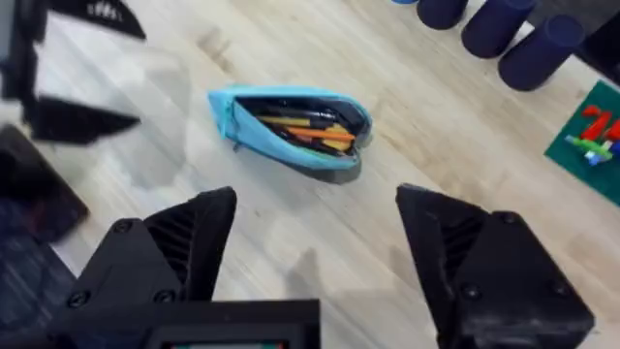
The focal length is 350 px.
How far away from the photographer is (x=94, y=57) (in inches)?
22.81

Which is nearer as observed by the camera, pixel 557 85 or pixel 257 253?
pixel 257 253

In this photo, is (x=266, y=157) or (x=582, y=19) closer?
(x=266, y=157)

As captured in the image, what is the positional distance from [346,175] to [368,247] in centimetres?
10.8

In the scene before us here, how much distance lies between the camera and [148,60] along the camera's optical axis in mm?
576

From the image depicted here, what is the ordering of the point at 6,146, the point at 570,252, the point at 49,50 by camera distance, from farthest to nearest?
1. the point at 49,50
2. the point at 6,146
3. the point at 570,252

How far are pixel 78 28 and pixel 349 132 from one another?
19.22 inches

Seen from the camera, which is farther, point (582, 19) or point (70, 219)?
point (582, 19)

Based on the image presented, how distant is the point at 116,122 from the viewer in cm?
38.5

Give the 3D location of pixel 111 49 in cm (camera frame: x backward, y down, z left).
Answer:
(-58.2, -19.7, 33.3)

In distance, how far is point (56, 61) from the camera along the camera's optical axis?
57.9 cm

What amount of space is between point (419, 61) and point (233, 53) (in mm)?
300

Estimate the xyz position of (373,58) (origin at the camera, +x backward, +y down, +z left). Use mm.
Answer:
(-569, -178, -95)

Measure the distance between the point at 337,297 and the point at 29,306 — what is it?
1.389 feet

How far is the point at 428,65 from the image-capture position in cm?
56.5

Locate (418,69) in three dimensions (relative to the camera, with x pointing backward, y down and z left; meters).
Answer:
(-0.563, -0.160, -0.165)

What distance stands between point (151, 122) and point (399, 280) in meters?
0.438

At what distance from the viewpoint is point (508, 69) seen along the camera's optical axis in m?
0.538

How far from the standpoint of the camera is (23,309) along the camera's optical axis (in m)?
0.485

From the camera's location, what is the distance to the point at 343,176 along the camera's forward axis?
52.3cm

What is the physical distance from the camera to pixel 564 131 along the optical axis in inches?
20.90

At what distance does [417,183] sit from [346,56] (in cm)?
23.2

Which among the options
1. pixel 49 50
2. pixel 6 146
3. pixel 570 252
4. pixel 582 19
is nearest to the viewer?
pixel 570 252
